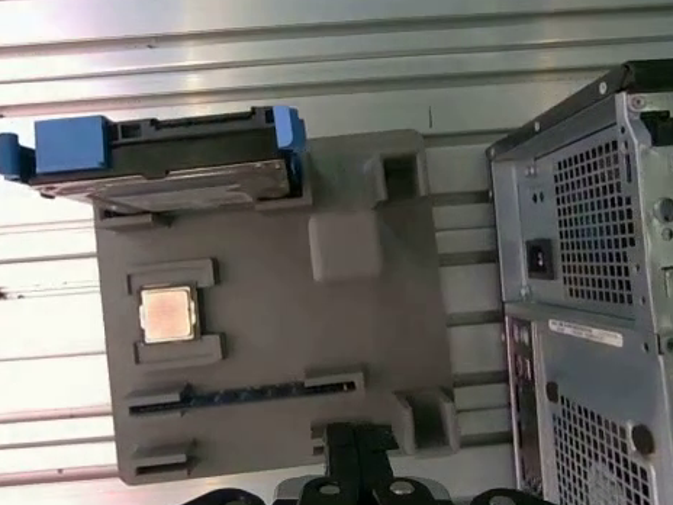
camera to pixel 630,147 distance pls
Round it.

0.22m

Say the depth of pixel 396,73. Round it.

0.38m

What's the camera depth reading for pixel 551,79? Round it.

0.39m

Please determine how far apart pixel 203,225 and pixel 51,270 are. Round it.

0.11m

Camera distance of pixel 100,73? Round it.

0.37m

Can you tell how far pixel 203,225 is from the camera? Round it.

0.36m

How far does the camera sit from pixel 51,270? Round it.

0.37m

